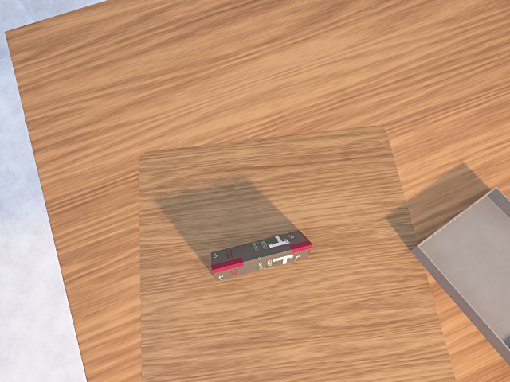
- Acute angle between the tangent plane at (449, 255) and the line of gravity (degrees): 90
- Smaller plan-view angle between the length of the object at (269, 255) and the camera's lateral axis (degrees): 14
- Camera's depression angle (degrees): 67
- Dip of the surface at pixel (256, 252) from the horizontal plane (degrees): 58
